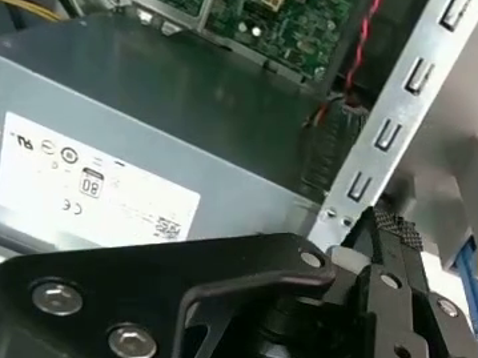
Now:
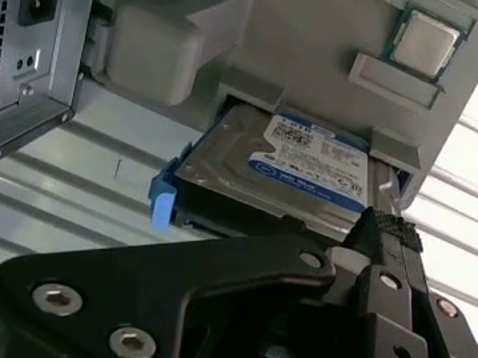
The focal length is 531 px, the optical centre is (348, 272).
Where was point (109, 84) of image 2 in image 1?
hidden
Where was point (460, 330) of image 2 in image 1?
on the gripper
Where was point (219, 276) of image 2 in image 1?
on the gripper
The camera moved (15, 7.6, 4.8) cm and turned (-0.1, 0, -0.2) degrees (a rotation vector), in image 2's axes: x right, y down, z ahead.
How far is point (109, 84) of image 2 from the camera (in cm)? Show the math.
In image 1: hidden, so can't triangulate
Depth ≈ 33.9 cm
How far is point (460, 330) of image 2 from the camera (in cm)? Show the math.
In image 1: it moves with the camera, so can't triangulate
Depth ≈ 12.1 cm
